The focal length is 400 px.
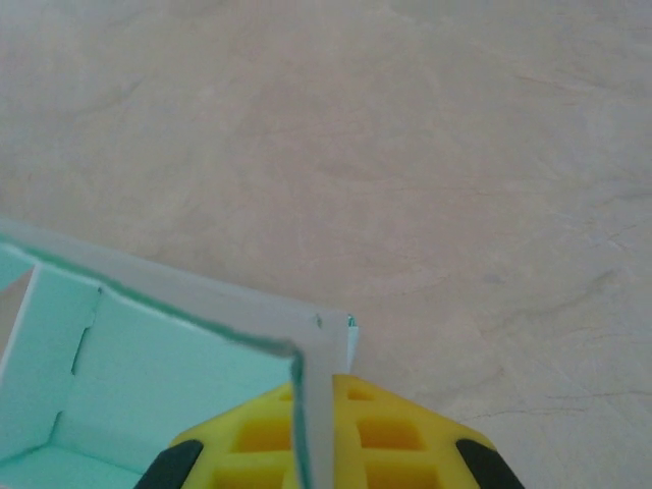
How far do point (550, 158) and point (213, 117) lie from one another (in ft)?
0.79

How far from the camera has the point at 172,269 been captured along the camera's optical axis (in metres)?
0.25

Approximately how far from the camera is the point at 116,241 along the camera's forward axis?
0.25m

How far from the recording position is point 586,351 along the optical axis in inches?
8.95

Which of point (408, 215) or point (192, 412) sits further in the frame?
point (408, 215)

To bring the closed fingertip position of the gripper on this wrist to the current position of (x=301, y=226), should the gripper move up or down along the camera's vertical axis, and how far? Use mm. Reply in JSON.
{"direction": "up", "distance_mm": 47}

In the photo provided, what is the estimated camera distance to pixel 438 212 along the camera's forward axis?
0.26 m

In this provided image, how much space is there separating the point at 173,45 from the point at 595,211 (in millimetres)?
331

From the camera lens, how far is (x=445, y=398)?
0.22m

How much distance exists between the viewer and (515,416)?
0.21 m

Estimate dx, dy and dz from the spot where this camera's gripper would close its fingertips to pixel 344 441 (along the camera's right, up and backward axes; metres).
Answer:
(0.002, 0.004, 0.030)

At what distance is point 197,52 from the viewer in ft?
1.02

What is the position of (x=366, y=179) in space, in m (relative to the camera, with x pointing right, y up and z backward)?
(0.030, 0.044, -0.269)

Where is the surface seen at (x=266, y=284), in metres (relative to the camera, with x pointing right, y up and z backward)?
(-0.033, -0.024, -0.243)

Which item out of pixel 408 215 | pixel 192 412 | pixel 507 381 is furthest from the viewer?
pixel 408 215

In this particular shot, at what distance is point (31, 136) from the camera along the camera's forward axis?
284mm

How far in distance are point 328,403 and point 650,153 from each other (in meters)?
0.32

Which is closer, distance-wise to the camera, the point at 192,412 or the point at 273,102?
the point at 192,412

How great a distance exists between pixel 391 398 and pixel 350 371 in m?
0.15

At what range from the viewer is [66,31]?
1.054 feet

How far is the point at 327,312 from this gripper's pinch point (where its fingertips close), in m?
0.14

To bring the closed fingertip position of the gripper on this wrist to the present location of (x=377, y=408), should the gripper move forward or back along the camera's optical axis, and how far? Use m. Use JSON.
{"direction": "back", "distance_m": 0.019}

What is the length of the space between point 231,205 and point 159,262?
5.8cm

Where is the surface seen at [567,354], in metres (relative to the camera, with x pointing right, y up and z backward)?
(0.141, -0.062, -0.227)

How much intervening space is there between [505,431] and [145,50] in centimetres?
36.2

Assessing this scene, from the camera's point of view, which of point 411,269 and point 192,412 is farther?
point 411,269

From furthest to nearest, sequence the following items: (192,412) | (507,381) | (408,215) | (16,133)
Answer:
(16,133) > (408,215) > (507,381) > (192,412)
